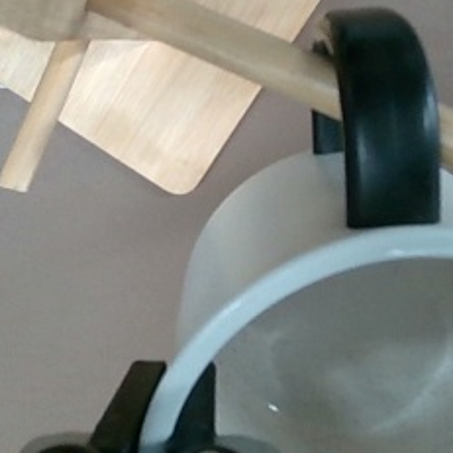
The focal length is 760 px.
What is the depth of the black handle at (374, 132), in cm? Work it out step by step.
True size ≈ 3.8 cm
Edges: (367, 11), (381, 226)
Size in pixels = √((381 − 367)² + (226 − 11)²) = 215 px
Depth = focal length × true size / size in pixels = 760 × 3.8 / 215 = 13.4 cm
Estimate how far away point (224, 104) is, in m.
0.46
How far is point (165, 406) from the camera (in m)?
0.13
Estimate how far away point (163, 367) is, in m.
0.16
